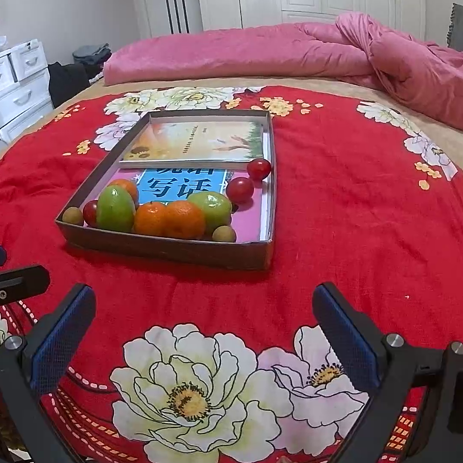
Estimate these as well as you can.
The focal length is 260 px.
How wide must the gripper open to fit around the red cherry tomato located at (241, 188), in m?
0.030 meters.
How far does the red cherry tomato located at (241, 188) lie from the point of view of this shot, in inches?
11.3 inches.
